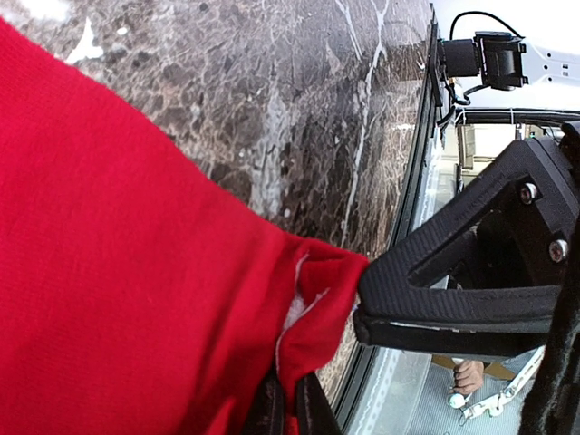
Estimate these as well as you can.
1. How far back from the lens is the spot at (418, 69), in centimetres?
The spot at (418, 69) sits about 29.2 centimetres away.
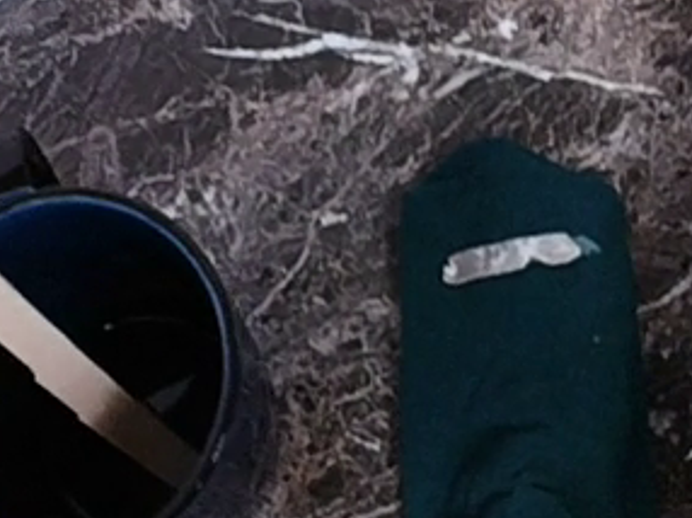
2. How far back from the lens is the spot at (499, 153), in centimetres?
The spot at (499, 153) sits about 26.5 centimetres away.
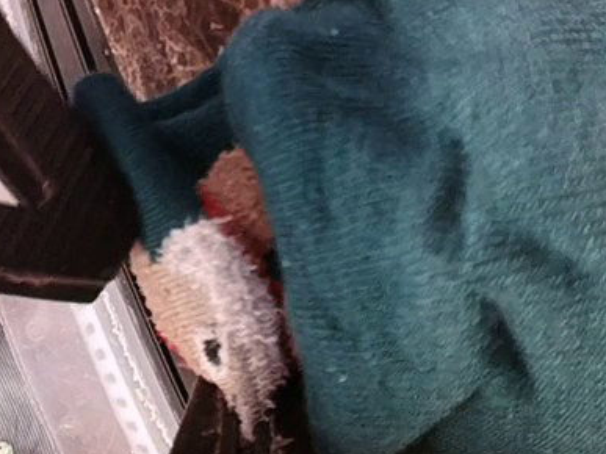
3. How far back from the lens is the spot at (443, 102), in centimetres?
The spot at (443, 102) sits about 5.4 centimetres away.
